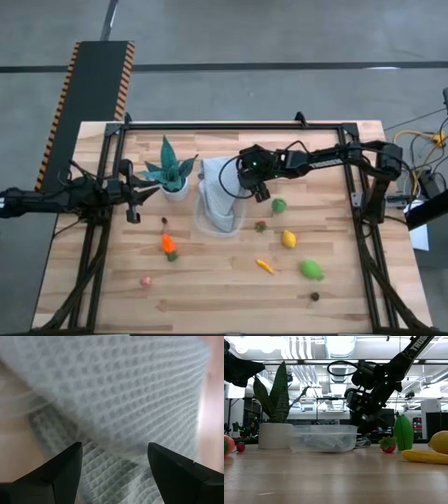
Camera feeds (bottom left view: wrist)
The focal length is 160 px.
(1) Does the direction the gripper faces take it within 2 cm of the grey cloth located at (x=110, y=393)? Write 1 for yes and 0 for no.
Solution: 0
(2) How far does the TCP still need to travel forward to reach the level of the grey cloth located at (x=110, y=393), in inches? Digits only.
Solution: 0.6
